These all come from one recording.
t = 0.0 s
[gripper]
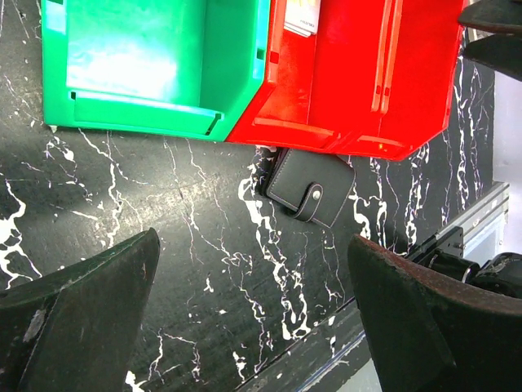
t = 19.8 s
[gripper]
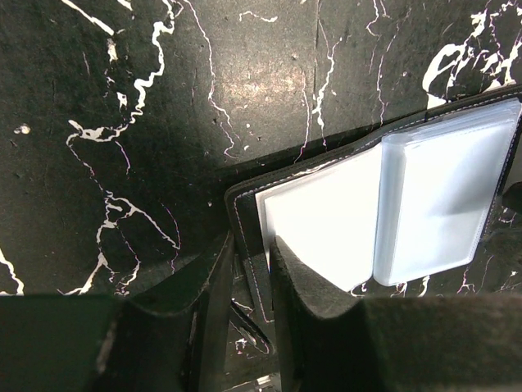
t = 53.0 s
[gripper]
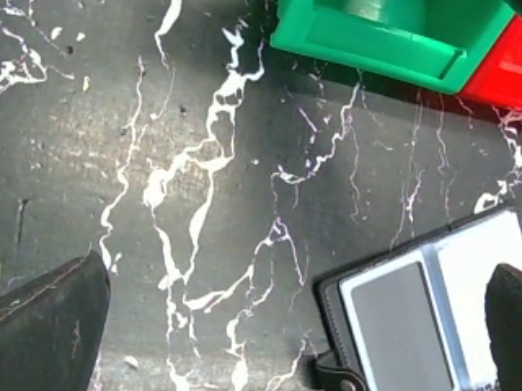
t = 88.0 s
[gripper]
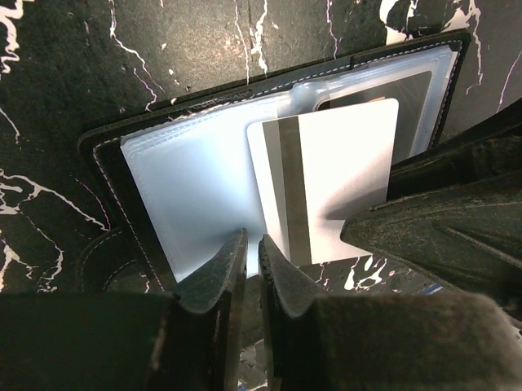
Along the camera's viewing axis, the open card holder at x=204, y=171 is 12 cm out.
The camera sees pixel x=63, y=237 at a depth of 12 cm.
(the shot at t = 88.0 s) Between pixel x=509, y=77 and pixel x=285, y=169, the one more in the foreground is pixel x=285, y=169.
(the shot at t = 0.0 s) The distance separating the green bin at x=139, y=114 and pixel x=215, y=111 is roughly 5 cm.
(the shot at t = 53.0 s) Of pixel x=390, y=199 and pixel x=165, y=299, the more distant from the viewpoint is pixel x=390, y=199.
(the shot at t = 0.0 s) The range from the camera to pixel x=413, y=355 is 9 cm.
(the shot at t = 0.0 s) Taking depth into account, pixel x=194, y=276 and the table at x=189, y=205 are 7 cm apart.
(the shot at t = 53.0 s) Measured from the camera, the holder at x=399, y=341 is 37 cm away.
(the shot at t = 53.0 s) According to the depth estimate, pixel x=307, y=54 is 35 cm from the camera.
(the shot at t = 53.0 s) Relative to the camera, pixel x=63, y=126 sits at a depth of 32 cm.
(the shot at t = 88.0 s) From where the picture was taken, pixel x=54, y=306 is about 3 cm away.
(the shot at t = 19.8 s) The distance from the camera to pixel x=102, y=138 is 11 cm.
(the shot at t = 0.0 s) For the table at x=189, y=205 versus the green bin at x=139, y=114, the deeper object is the table.
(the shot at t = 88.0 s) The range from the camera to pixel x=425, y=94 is 14 cm.
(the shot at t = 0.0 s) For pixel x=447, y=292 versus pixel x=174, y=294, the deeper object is pixel x=174, y=294.
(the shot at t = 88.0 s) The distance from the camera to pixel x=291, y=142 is 12 cm.
